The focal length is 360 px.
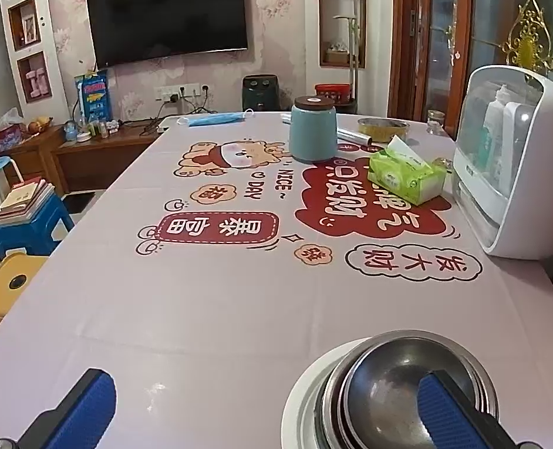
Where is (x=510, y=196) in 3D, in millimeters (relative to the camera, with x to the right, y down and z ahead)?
(337, -51, 443)

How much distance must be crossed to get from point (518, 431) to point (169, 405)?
383 mm

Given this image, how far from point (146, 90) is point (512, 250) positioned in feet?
8.156

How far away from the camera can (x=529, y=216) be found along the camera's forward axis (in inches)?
17.60

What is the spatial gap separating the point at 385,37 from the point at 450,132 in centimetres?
123.1

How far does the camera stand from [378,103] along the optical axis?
2.163m

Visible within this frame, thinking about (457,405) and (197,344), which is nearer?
(457,405)

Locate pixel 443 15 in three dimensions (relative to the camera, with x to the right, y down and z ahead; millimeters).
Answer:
(621, -801, 1084)

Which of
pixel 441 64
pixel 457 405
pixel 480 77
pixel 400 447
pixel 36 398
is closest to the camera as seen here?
pixel 457 405

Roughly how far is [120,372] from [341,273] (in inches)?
12.60

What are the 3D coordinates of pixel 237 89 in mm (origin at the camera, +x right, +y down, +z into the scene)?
(-254, -919, 2318)

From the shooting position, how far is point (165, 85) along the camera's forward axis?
2328 mm

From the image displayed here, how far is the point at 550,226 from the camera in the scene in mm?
449

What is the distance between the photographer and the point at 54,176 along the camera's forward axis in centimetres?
223.0

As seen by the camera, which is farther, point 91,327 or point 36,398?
point 91,327

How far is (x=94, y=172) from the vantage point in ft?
7.562

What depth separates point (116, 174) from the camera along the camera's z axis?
229.8 centimetres

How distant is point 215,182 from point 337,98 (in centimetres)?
142.6

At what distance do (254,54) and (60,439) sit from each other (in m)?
2.421

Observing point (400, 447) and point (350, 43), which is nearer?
point (400, 447)

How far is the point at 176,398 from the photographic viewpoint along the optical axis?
33.6 centimetres

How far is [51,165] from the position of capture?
219.3 centimetres

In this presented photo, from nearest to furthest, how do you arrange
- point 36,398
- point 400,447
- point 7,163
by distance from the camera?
1. point 400,447
2. point 36,398
3. point 7,163
